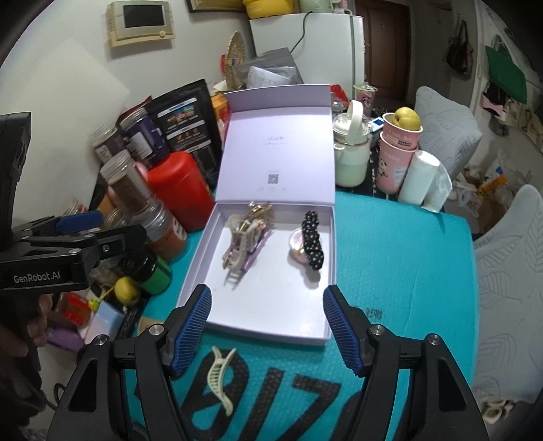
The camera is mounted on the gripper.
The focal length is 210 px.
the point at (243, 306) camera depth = 32.2 centimeters
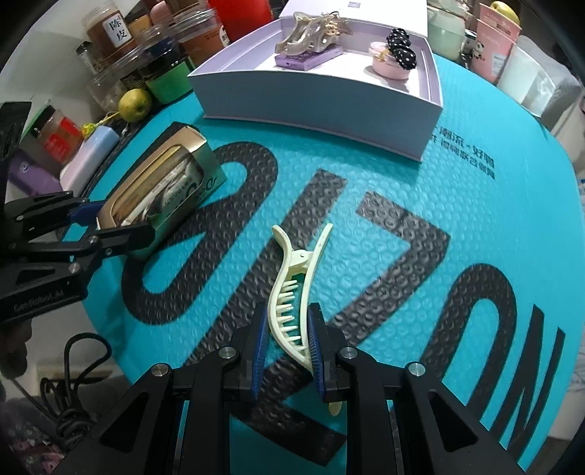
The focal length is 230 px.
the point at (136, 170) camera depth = 13.1 centimeters
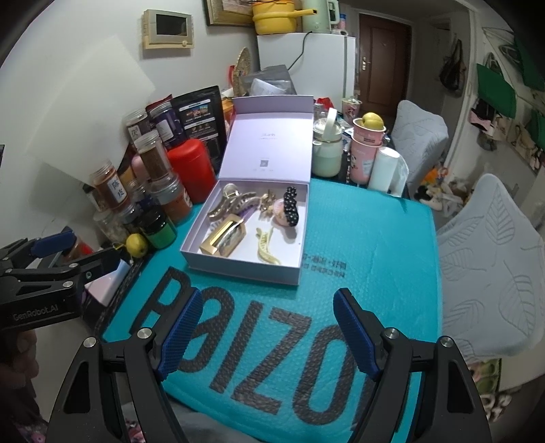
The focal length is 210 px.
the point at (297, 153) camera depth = 47.9 centimeters
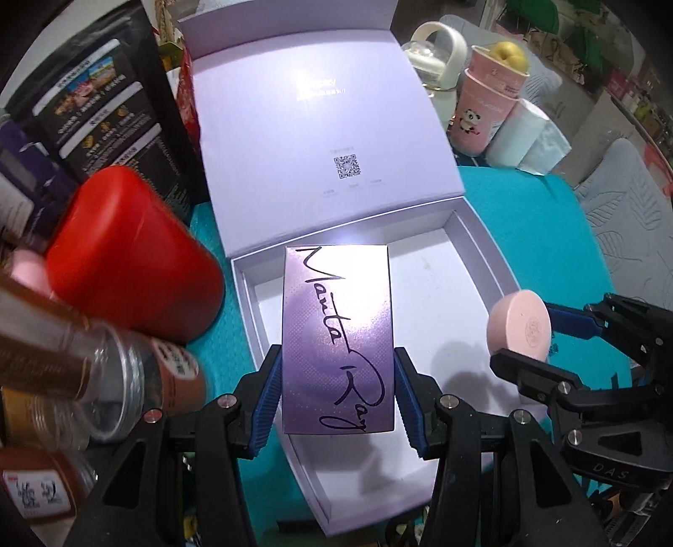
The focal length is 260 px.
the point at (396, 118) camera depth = 19.8 centimeters
